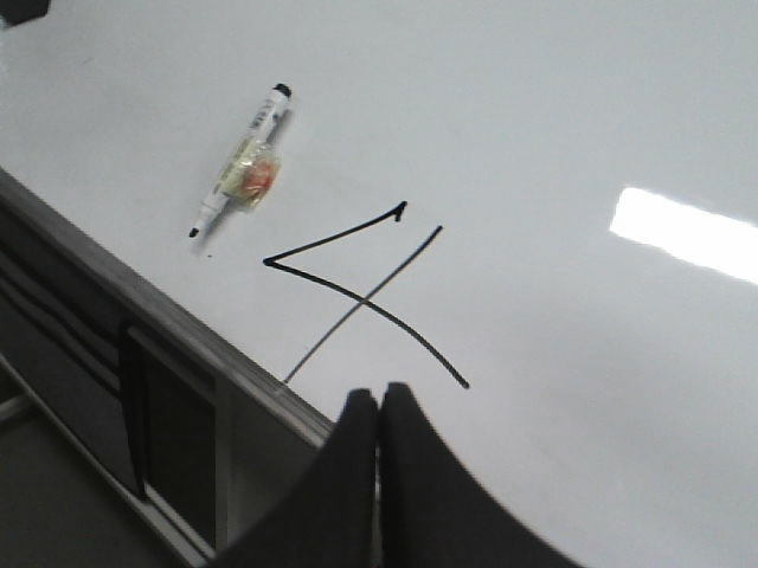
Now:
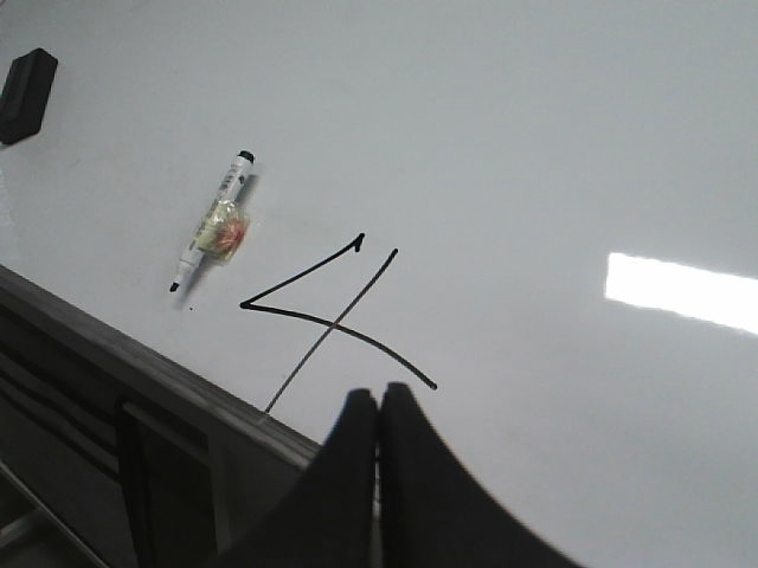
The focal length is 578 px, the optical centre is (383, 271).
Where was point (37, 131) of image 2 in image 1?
[44, 13]
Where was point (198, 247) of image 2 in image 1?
[222, 192]
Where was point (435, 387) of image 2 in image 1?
[466, 386]
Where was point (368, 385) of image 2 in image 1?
[396, 372]
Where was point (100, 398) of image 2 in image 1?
[104, 318]
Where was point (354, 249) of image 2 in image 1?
[394, 218]
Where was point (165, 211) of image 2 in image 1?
[185, 138]
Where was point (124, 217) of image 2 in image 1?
[140, 137]
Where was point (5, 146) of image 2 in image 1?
[8, 25]
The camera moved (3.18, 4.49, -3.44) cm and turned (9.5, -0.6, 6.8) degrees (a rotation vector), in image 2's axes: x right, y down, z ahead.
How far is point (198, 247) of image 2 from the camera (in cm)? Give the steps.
Same point in image 1: (222, 192)
Lens distortion: small
With the camera's turn undone = (222, 192) rotated by (-9.5, 0.6, -6.8) degrees = (227, 307)
Disparity in y = 307 - 247 = 60 px
Pixels from centre = 307 - 271 = 36 px
Depth = (focal length * move down - pixels from centre * move ahead) / disparity = (578 * 4.49 - 36 * (-3.44)) / 60 = (2595.22 - (-123.84)) / 60 = 2719.06 / 60 = 45.3 cm
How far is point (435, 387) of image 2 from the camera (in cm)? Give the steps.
Same point in image 1: (466, 386)
Lens distortion: small
With the camera's turn undone = (466, 386) rotated by (-9.5, 0.6, -6.8) degrees = (496, 478)
Disparity in y = 478 - 387 = 91 px
Pixels from centre = 478 - 271 = 207 px
Depth = (focal length * move down - pixels from centre * move ahead) / disparity = (578 * 4.49 - 207 * (-3.44)) / 91 = (2595.22 - (-712.08)) / 91 = 3307.3 / 91 = 36.3 cm
